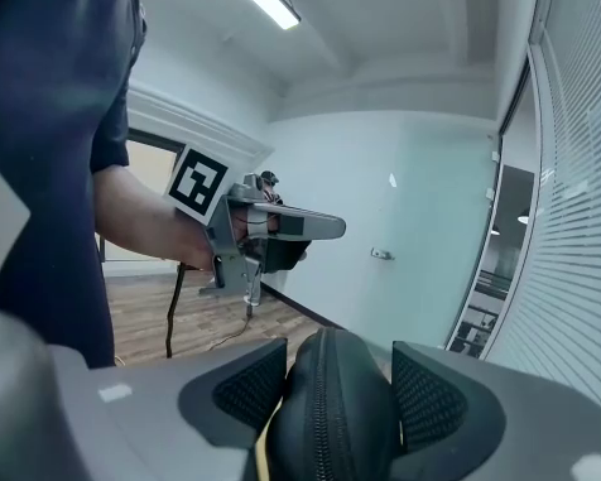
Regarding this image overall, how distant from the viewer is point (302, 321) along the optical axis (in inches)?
84.29

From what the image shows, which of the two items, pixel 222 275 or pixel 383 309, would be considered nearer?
pixel 222 275

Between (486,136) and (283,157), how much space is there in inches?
93.60

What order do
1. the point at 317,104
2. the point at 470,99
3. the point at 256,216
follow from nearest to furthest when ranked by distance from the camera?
1. the point at 256,216
2. the point at 470,99
3. the point at 317,104

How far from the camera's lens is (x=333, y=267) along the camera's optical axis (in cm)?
200.7

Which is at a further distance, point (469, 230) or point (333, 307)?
point (333, 307)

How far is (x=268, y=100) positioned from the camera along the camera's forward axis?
2.77 meters

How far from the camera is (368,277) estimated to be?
1741 millimetres

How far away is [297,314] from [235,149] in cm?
257.3

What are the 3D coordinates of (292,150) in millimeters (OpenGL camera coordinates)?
(-137, 1206, -2486)

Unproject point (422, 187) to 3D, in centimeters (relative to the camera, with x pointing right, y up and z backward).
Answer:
(103.8, 47.8, -141.4)

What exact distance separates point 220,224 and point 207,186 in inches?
1.44

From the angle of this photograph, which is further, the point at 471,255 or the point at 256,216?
the point at 471,255

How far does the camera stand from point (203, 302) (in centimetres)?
210.6

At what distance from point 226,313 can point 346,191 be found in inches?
72.49

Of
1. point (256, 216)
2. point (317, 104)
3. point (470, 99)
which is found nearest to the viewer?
point (256, 216)

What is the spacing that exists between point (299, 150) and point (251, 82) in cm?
147.0

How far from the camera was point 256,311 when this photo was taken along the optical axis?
2181 millimetres

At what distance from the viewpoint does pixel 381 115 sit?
5.488ft

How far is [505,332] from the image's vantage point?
39.0cm

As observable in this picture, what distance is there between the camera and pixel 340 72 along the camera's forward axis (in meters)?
2.10

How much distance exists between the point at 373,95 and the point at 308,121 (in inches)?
34.84

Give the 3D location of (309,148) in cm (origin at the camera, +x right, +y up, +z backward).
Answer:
(9.0, 115.3, -228.0)
